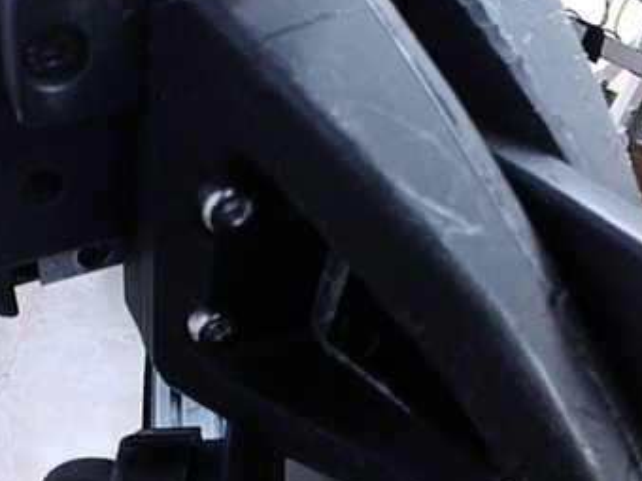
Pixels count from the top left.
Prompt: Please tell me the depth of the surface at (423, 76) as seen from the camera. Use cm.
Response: Roughly 6 cm from the viewpoint.

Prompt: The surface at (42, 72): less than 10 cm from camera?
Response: Yes.

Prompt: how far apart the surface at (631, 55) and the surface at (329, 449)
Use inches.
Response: Looks like 31 in.

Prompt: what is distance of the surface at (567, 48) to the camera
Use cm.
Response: Maybe 8 cm.

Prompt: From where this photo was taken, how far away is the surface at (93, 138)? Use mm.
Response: About 81 mm.

